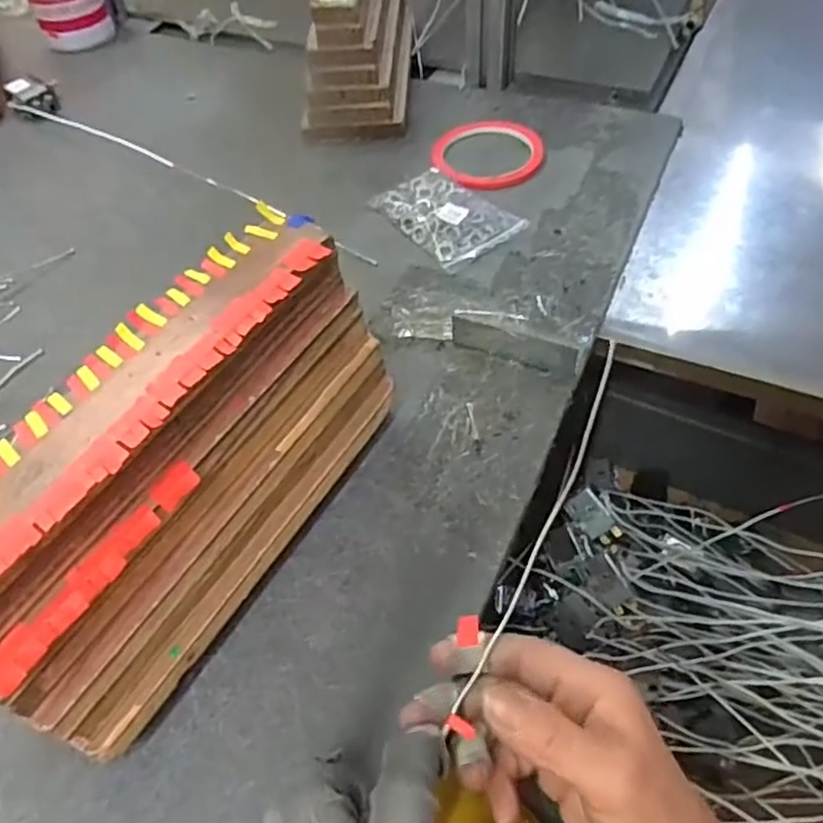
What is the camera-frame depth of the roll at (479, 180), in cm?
59.2
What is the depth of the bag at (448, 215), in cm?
54.6
